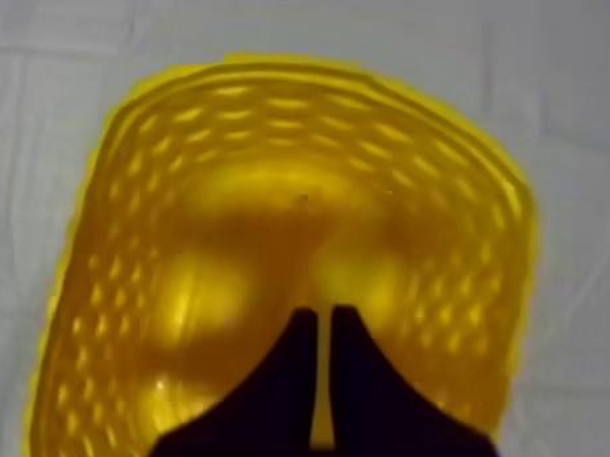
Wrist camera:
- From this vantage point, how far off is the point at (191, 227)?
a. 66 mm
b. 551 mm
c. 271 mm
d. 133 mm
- c. 271 mm
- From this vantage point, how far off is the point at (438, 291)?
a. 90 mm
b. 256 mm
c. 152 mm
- b. 256 mm
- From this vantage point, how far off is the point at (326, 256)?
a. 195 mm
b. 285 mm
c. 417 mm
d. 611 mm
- b. 285 mm
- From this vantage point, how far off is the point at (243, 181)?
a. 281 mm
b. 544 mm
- a. 281 mm
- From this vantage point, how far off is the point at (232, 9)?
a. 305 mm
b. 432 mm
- a. 305 mm
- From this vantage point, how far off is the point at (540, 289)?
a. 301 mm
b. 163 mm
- a. 301 mm
